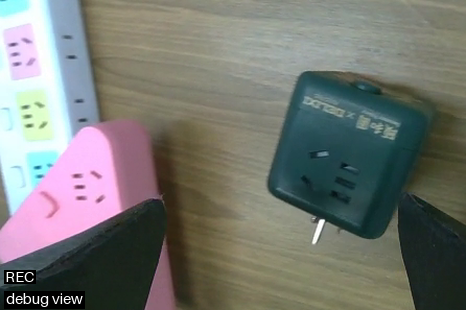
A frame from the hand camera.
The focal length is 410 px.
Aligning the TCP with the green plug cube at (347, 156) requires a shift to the right.
